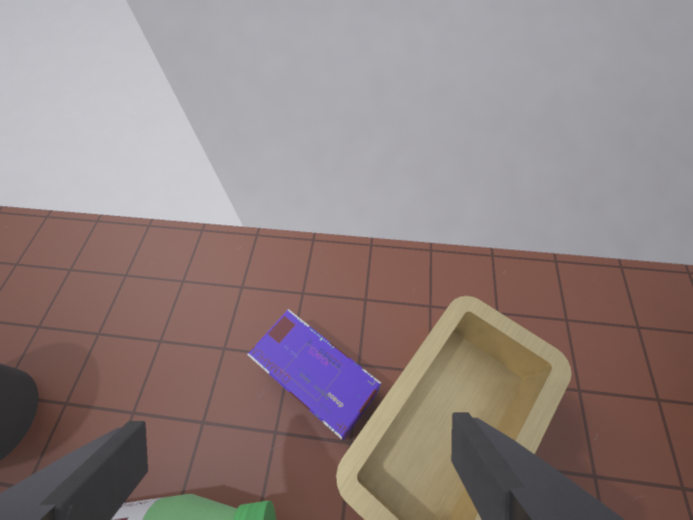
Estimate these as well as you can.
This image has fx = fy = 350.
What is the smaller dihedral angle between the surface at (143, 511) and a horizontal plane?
58 deg
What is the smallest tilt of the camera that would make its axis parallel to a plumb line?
29 deg
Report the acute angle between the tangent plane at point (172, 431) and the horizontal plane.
0 deg
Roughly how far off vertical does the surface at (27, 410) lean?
3 deg
